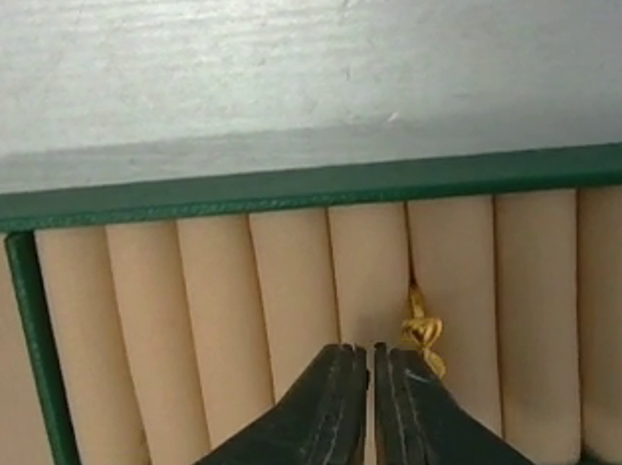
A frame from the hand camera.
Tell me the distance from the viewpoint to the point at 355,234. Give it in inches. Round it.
Estimated at 6 inches.
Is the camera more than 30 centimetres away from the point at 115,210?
No
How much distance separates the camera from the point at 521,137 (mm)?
Roughly 162 millimetres from the viewpoint.
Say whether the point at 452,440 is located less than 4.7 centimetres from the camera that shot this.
No
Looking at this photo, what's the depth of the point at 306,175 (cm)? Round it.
I'd say 16 centimetres.
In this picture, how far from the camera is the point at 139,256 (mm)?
I'd estimate 161 millimetres.
